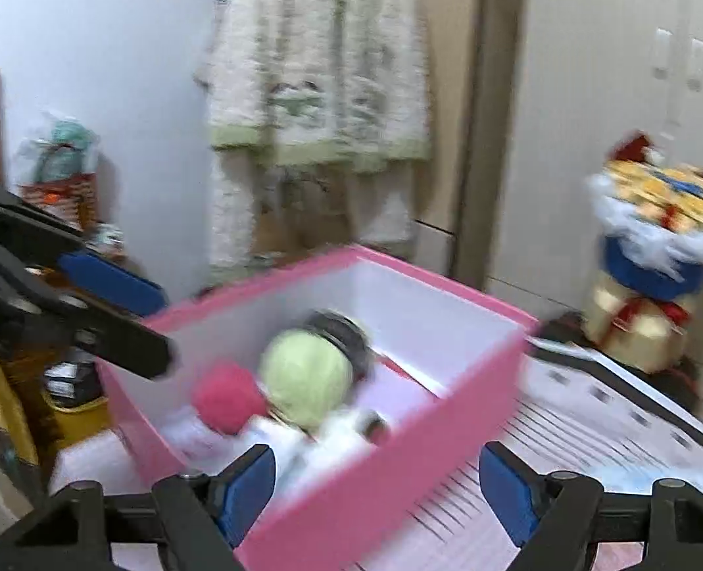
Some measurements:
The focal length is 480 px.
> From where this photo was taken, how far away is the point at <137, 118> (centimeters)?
141.6
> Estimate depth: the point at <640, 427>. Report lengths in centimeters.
43.1
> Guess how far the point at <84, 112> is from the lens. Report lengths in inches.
51.1
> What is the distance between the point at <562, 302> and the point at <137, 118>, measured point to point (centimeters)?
135.7
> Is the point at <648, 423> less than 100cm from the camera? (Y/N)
Y
